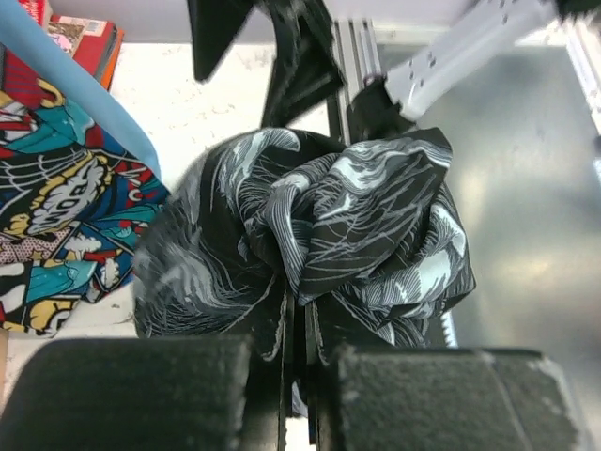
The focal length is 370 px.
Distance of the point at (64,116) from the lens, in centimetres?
34.8 cm, roughly.

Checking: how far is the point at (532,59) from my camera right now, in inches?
29.9 in.

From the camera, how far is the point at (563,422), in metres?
About 0.030 m from the camera.

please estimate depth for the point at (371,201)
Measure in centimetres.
Looks like 11.2 cm.

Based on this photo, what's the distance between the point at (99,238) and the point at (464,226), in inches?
~22.7 in

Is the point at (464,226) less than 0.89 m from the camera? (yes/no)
yes

